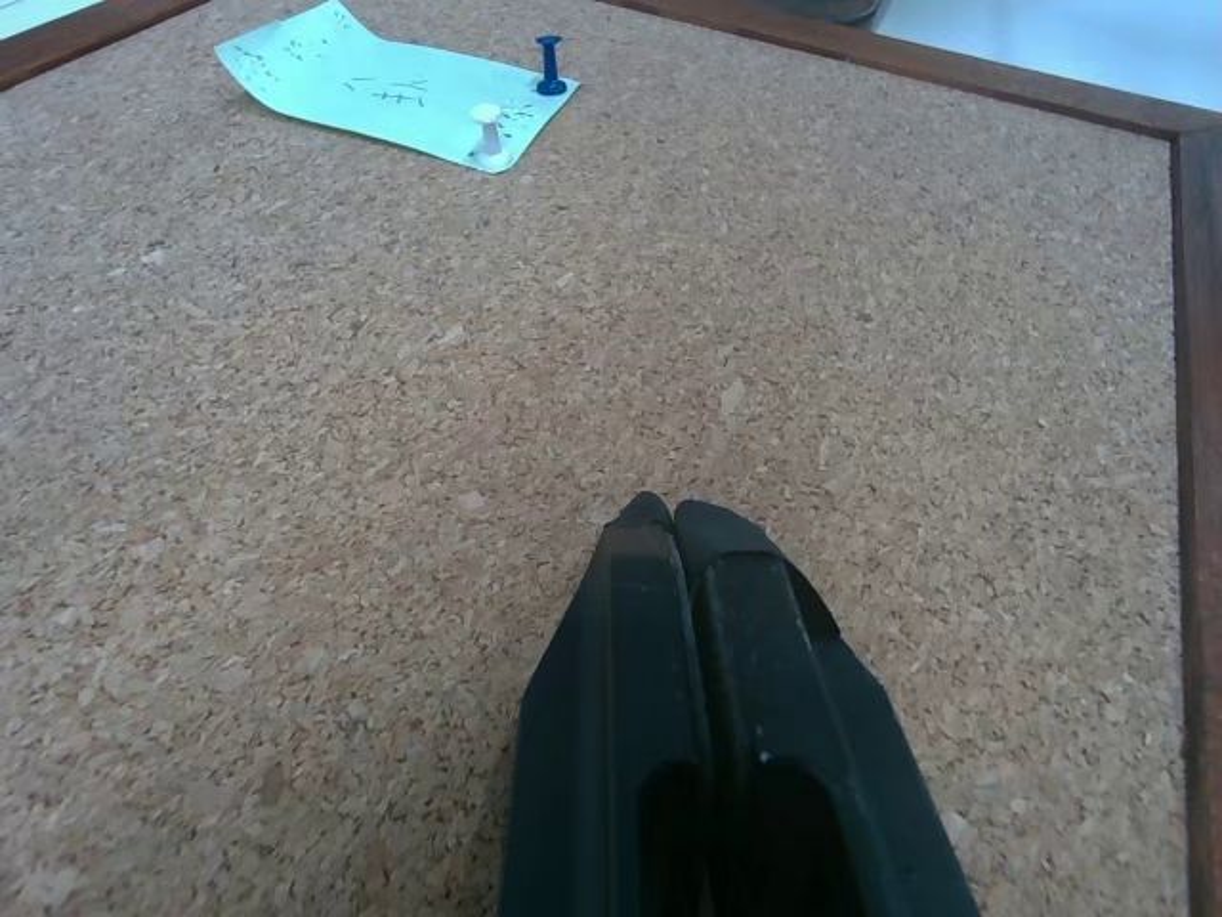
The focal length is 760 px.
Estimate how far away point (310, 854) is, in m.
0.080
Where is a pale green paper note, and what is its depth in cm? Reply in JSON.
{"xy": [316, 65], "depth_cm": 18.8}
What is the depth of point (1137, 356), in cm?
13.8
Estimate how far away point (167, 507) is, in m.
0.106
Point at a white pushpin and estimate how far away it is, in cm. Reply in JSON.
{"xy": [489, 153], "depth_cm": 16.8}
